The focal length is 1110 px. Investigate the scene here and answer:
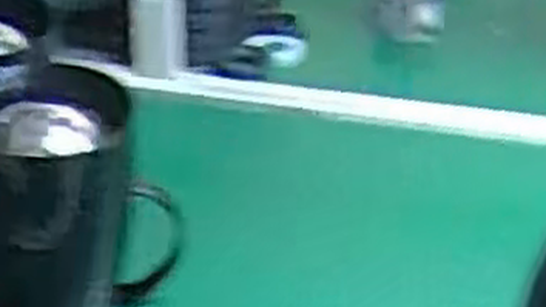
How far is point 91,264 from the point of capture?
869 millimetres

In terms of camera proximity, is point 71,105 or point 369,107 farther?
point 369,107

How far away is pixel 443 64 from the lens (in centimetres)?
124.4

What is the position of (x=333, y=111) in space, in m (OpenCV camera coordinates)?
(0.059, -0.040, 1.084)

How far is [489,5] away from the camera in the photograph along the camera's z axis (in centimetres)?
121.2

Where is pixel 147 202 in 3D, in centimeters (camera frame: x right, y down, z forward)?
(-9.1, 3.6, 80.4)

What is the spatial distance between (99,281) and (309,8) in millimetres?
429

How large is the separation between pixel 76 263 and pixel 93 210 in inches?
3.23

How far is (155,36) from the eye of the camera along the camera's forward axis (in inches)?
44.64

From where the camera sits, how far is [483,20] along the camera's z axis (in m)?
1.21

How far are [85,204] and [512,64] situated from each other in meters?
0.62

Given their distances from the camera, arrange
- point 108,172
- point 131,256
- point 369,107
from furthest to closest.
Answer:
point 369,107
point 131,256
point 108,172

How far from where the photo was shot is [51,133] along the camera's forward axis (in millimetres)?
795

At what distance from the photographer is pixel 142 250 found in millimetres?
859

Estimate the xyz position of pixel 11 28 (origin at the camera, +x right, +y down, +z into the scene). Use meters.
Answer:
(-0.206, -0.098, 0.890)

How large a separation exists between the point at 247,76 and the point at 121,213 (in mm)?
413

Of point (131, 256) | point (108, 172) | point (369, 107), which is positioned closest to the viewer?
point (108, 172)

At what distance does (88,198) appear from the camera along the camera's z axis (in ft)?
2.61

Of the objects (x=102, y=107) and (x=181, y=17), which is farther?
(x=181, y=17)

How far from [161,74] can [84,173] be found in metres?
0.41

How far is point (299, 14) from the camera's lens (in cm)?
117.7

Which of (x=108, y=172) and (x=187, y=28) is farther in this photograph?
(x=187, y=28)

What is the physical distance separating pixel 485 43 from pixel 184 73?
13.05 inches
